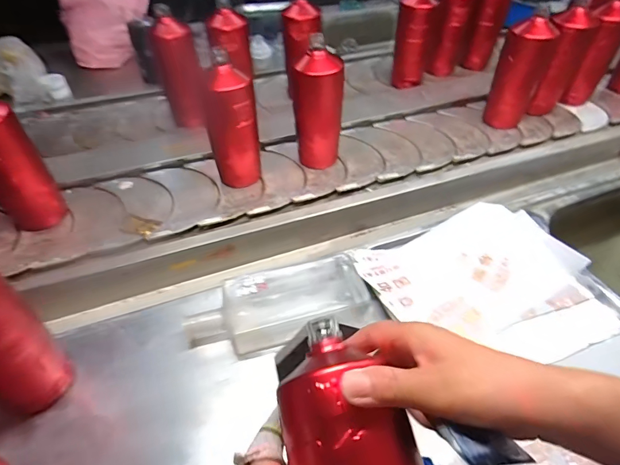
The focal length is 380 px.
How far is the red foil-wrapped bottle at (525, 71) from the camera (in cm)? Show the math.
Opposite edges: (540, 15), (498, 129)
Real size ~ 21.5 cm
Size in the image = sqrt((540 - 498)**2 + (129 - 15)**2) = 121 px
Depth = focal length * real size / size in the image = 380 * 21.5 / 121 = 67.5 cm
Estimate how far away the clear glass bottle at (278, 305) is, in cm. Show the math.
Opposite edges: (185, 331), (363, 281)
Real size ~ 22.6 cm
Size in the image = sqrt((363 - 185)**2 + (331 - 281)**2) = 185 px
Depth = focal length * real size / size in the image = 380 * 22.6 / 185 = 46.4 cm
